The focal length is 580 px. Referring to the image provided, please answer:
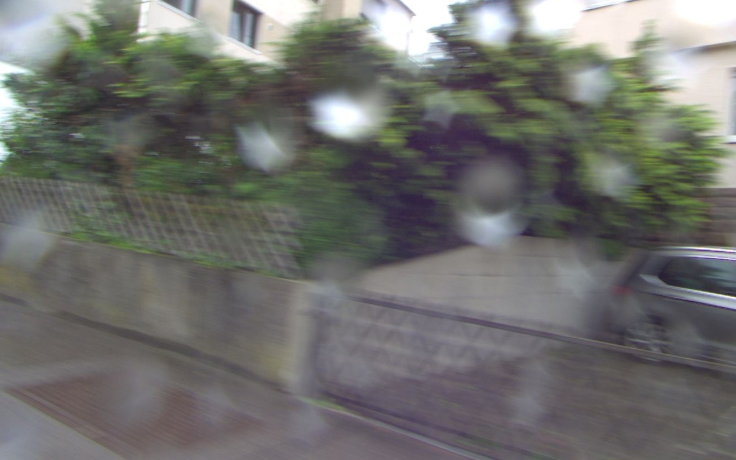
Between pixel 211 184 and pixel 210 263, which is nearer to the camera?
pixel 210 263

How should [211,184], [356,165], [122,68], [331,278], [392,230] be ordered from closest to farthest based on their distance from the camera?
[331,278], [356,165], [392,230], [211,184], [122,68]

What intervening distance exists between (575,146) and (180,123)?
4.35 meters

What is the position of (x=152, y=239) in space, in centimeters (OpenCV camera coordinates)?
(-213, 10, 613)

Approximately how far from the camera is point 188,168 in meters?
6.40

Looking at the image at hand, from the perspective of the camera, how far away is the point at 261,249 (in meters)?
5.21

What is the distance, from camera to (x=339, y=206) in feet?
16.8

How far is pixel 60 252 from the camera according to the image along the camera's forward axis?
23.1 feet

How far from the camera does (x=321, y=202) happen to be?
516 cm

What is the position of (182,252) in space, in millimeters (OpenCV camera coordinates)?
(-1755, 208, 5824)

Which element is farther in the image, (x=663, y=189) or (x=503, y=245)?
(x=663, y=189)

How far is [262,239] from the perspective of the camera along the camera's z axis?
17.2 ft

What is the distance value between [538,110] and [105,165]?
485cm

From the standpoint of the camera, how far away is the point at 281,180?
5520 millimetres

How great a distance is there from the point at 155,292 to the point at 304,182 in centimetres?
196

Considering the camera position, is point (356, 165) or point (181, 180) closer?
point (356, 165)

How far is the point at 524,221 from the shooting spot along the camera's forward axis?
22.9ft

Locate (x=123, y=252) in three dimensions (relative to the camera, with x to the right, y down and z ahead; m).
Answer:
(-2.48, 0.23, 6.32)

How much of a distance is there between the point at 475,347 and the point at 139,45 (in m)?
5.13

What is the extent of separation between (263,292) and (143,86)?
2.63 meters

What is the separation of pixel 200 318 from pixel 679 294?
18.9 ft

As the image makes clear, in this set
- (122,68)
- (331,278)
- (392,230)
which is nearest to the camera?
(331,278)

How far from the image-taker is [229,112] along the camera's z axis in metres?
5.92
